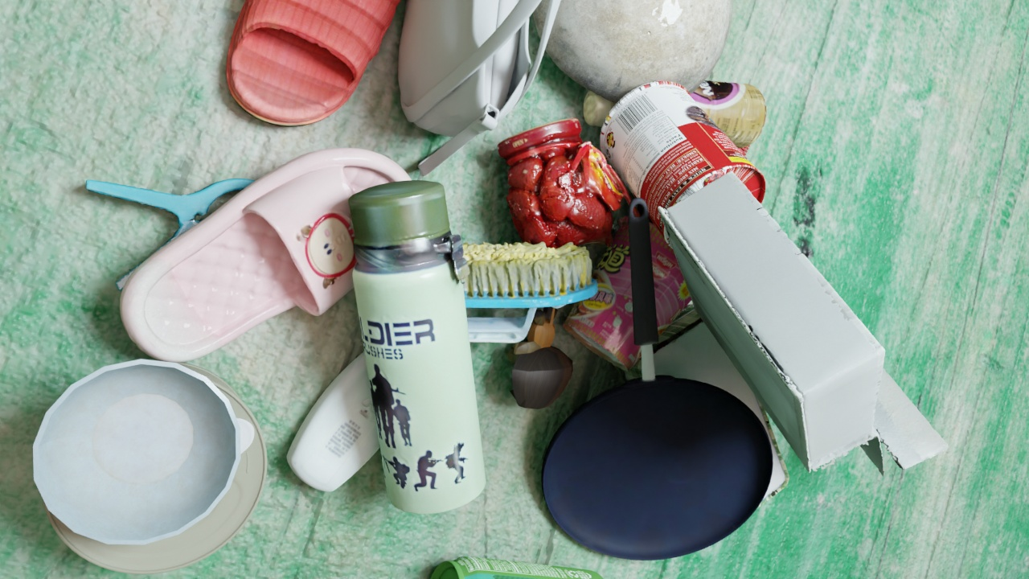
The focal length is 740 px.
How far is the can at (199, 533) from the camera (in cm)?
49.4
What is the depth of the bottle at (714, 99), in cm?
66.9
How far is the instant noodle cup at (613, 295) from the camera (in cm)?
64.2
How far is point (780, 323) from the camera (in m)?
0.544
